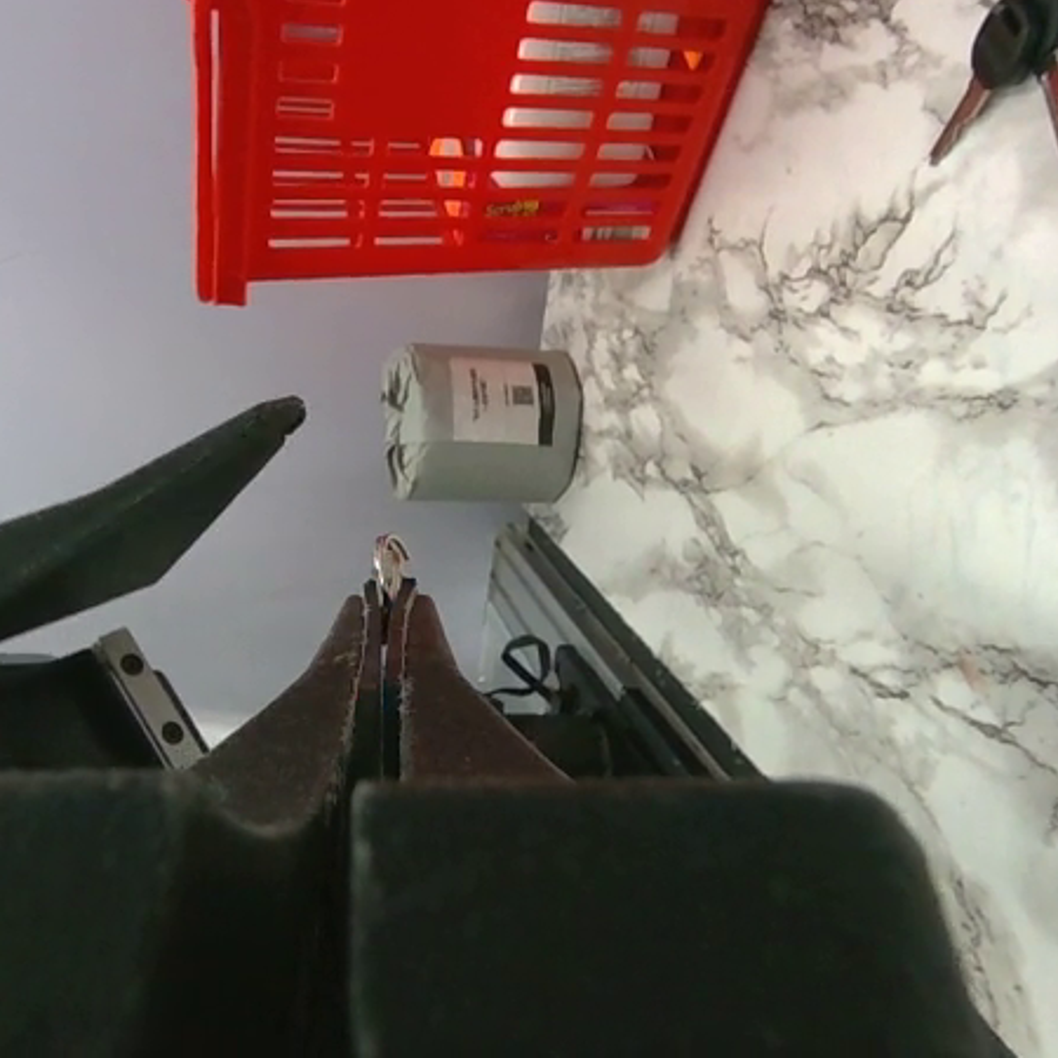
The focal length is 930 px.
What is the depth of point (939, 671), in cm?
28.8
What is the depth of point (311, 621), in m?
0.79
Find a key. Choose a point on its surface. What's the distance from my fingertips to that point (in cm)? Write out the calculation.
Where the fingertips would meet: at (393, 621), depth ≈ 14.9 cm
Key: at (1014, 36), depth ≈ 25.6 cm
Forward = object depth - fingertip depth = 25.6 - 14.9 = 10.7 cm
Right of the fingertips ≈ 16.9 cm
Down from the fingertips ≈ -14.9 cm
Distance = √(forward² + right² + down²) = √(10.7² + 16.9² + (-14.9)²) = 24.9 cm
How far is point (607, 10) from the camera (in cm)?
38.7
